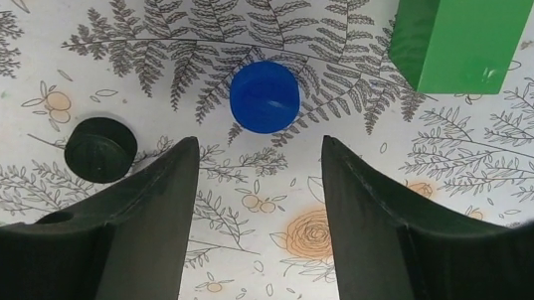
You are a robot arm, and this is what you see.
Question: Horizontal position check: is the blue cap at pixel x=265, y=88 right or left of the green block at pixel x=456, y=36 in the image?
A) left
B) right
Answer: A

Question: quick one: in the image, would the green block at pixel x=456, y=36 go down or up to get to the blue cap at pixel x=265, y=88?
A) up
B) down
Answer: B

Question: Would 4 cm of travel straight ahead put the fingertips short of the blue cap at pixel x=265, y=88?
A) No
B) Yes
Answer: A

